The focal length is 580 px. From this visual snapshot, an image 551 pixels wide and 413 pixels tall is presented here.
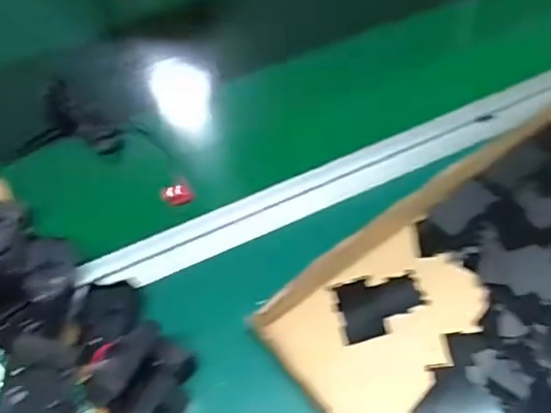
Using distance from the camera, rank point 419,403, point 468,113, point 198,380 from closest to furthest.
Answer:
point 419,403 → point 198,380 → point 468,113

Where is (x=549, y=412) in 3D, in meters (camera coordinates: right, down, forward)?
(0.183, 0.138, 0.355)

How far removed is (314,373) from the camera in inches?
15.74

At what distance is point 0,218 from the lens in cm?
50.7

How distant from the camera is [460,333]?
411mm

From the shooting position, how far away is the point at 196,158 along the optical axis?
66.0cm

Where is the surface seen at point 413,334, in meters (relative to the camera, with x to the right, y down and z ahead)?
(0.103, 0.096, 0.416)

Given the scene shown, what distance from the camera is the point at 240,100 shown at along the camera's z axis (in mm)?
718

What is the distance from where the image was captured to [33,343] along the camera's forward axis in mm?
398

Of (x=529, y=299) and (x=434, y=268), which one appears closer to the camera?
(x=529, y=299)

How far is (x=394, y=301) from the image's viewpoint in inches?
17.07

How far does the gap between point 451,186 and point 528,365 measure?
0.17 metres

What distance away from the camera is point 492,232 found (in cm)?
44.5

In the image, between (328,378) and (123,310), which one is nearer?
(328,378)

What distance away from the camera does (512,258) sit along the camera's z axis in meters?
0.43

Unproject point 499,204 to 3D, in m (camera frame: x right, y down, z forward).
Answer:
(0.182, -0.001, 0.457)

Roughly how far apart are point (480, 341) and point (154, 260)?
0.859 ft

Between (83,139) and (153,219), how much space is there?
0.316 ft

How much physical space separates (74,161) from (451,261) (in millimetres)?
341

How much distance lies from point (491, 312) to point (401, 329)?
0.07m

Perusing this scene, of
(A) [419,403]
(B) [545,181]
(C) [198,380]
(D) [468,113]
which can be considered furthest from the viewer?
(D) [468,113]

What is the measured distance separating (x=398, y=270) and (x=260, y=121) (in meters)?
0.34

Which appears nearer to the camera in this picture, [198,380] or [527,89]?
[198,380]
